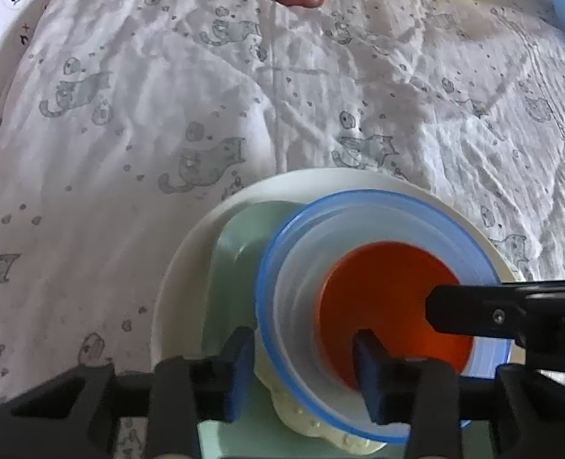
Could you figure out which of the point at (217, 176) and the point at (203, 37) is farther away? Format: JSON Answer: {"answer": "point at (203, 37)"}
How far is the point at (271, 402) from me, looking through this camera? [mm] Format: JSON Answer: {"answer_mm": 174}
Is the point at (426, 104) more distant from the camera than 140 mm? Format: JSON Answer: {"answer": true}
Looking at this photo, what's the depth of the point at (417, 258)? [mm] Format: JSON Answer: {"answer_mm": 166}
